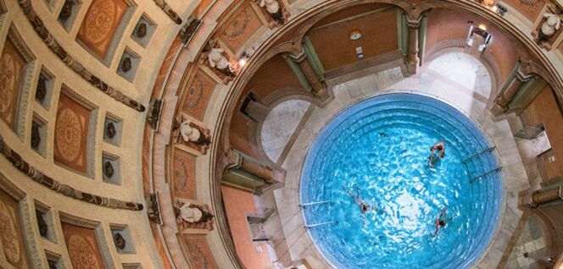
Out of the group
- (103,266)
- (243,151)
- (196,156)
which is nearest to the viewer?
(103,266)

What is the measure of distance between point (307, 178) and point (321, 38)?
19.4ft

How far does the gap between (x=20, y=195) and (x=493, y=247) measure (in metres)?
16.6

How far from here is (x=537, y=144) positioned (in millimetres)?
22547

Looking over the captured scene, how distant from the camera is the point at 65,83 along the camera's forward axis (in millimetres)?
14859

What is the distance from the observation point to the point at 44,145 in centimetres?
1409

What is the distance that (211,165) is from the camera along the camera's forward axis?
62.3 feet

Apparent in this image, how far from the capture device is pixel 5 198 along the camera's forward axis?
482 inches

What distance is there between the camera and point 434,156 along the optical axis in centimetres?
2427

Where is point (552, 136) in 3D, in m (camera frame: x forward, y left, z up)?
(20.66, -8.77, -0.07)

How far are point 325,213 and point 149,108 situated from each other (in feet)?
32.9

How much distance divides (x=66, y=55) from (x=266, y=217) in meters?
12.0

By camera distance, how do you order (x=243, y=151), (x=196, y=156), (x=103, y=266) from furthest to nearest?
1. (x=243, y=151)
2. (x=196, y=156)
3. (x=103, y=266)

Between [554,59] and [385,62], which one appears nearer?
[554,59]

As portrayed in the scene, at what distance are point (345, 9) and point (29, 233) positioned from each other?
12186 millimetres

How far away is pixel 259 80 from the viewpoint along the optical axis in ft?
74.9

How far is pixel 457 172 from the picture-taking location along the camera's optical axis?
2406 cm

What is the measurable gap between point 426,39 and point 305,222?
827 cm

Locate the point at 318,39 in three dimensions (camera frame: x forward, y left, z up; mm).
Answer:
(22031, -1274, 3294)

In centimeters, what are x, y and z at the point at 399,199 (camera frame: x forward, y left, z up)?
(2431, -451, -247)

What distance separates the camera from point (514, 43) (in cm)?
1945

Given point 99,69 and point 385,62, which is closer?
point 99,69

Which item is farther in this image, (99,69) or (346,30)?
(346,30)
